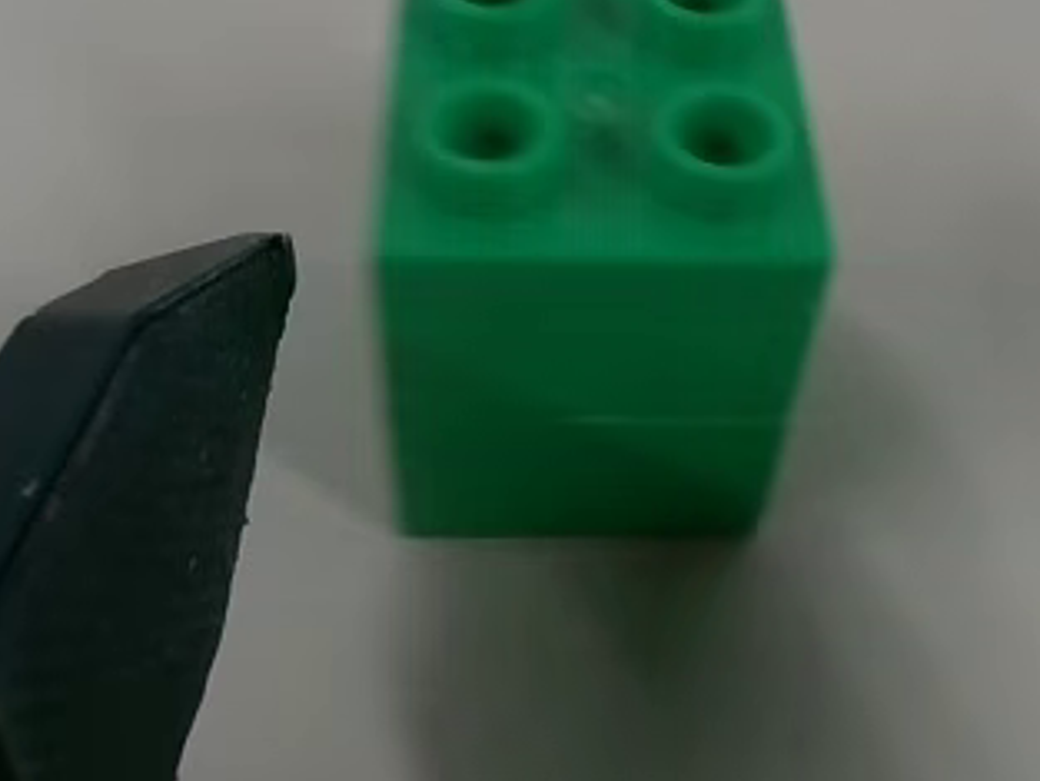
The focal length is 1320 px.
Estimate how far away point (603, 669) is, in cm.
11.1
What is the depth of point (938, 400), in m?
0.13
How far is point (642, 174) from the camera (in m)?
0.10
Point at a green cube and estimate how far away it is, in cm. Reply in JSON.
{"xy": [599, 240], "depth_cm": 9.6}
